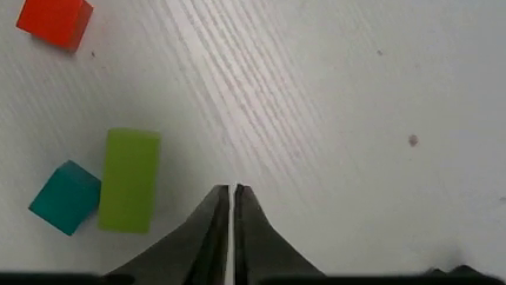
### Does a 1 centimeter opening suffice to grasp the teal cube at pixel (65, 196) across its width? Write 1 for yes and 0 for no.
0

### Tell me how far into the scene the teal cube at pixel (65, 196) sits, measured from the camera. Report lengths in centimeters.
22.4 centimeters

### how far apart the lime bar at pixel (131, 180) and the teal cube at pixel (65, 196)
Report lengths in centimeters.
3.2 centimeters

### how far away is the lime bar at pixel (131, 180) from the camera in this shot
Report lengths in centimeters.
22.7 centimeters

